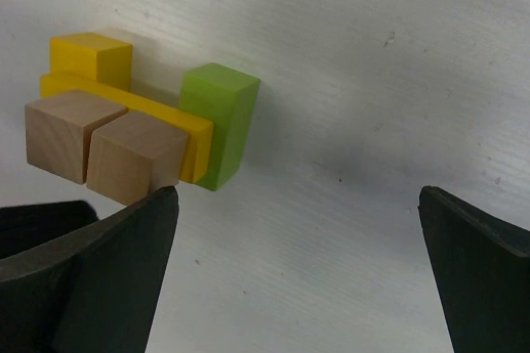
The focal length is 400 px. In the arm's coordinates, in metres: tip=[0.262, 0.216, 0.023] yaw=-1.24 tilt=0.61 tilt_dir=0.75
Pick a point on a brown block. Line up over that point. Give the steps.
Brown block: at (63, 121)
Spot straight below the gripper: (323, 152)
Offset right in the image ≈ -0.080 m
Offset up in the image ≈ 0.025 m
Image right, in the arm's axes = (cos(yaw), sin(yaw)) = (cos(-1.24), sin(-1.24)) = (0.325, -0.946)
Image up, in the arm's axes = (-sin(yaw), cos(yaw)) = (0.946, 0.325)
Move = offset right × image right + offset up × image up = -0.080 × (0.325, -0.946) + 0.025 × (0.946, 0.325) = (-0.002, 0.084) m
Goal = tip + move = (0.262, 0.216) + (-0.002, 0.084) = (0.260, 0.300) m
Distance to move = √((-0.002)² + 0.084²) = 0.084 m
Lined up already (within 0.02 m)? 0.084 ≥ 0.02, so no
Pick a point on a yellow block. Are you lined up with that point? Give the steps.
Yellow block: at (92, 55)
Spot straight below the gripper: (323, 152)
Offset right in the image ≈ -0.095 m
Offset up in the image ≈ 0.043 m
Image right, in the arm's axes = (cos(yaw), sin(yaw)) = (cos(-1.24), sin(-1.24)) = (0.325, -0.946)
Image up, in the arm's axes = (-sin(yaw), cos(yaw)) = (0.946, 0.325)
Move = offset right × image right + offset up × image up = -0.095 × (0.325, -0.946) + 0.043 × (0.946, 0.325) = (0.010, 0.104) m
Goal = tip + move = (0.262, 0.216) + (0.010, 0.104) = (0.272, 0.320) m
Distance to move = √(0.010² + 0.104²) = 0.104 m
Lined up (within 0.02 m)? 0.104 ≥ 0.02, so no
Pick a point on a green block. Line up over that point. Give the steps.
Green block: at (217, 93)
Spot straight below the gripper: (323, 152)
Offset right in the image ≈ -0.038 m
Offset up in the image ≈ 0.030 m
Image right, in the arm's axes = (cos(yaw), sin(yaw)) = (cos(-1.24), sin(-1.24)) = (0.325, -0.946)
Image up, in the arm's axes = (-sin(yaw), cos(yaw)) = (0.946, 0.325)
Move = offset right × image right + offset up × image up = -0.038 × (0.325, -0.946) + 0.030 × (0.946, 0.325) = (0.016, 0.046) m
Goal = tip + move = (0.262, 0.216) + (0.016, 0.046) = (0.278, 0.262) m
Distance to move = √(0.016² + 0.046²) = 0.049 m
Lined up already (within 0.02 m)? 0.049 ≥ 0.02, so no
